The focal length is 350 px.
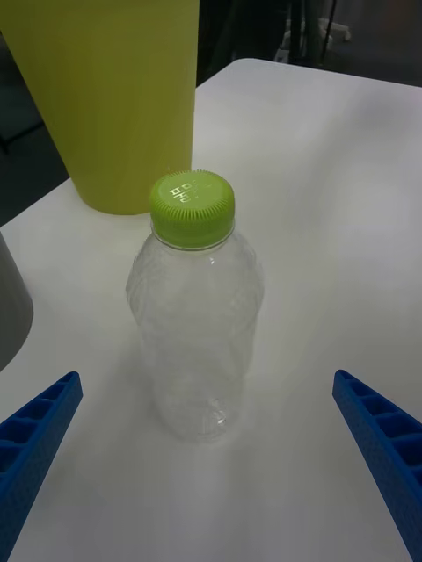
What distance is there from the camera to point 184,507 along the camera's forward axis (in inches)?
9.30

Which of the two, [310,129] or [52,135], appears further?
[310,129]

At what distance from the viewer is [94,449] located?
0.260 meters

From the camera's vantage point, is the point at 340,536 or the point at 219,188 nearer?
the point at 219,188

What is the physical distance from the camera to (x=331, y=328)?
1.079ft

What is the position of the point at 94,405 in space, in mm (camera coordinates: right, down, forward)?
(-95, 101, 282)

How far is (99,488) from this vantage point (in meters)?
0.244

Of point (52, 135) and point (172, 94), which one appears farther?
point (52, 135)

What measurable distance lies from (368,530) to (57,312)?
0.313 metres

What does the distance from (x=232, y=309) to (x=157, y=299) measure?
0.104 ft

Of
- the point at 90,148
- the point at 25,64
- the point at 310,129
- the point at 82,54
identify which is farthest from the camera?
the point at 310,129

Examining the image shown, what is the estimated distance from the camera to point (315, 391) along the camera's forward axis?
0.290 metres

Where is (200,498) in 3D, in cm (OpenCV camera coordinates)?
(-0.7, 15.1, 24.0)

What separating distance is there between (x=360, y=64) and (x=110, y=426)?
3765 mm

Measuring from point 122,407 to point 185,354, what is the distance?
0.496 feet

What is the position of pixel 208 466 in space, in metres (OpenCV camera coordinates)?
(-0.001, 0.135, 0.253)

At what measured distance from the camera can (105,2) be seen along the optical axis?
0.839 ft

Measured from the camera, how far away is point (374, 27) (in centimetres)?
371.1

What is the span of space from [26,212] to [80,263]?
0.128 m

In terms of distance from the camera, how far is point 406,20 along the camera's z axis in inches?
148.09

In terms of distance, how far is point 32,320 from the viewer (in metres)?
0.335

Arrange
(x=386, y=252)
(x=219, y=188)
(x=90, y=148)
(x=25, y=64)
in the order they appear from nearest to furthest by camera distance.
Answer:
(x=219, y=188)
(x=25, y=64)
(x=90, y=148)
(x=386, y=252)

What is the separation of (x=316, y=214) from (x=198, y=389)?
0.323 meters
